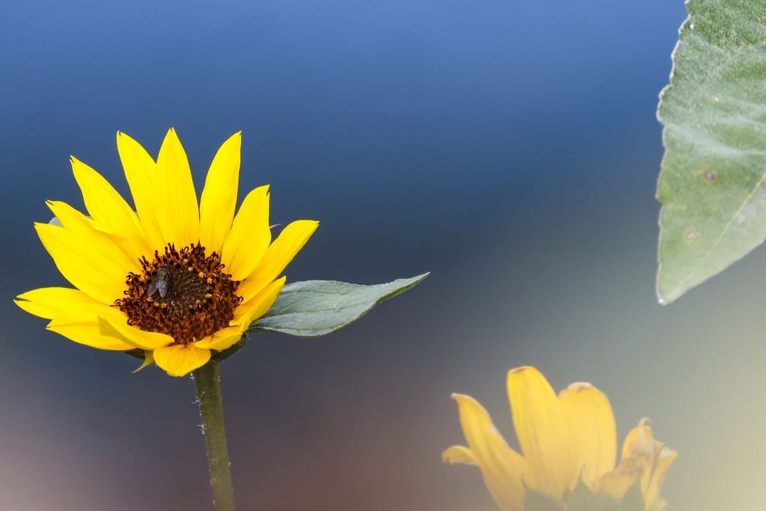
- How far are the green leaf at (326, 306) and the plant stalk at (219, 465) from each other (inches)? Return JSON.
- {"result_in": 1.9}
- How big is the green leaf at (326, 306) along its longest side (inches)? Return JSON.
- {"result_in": 1.7}
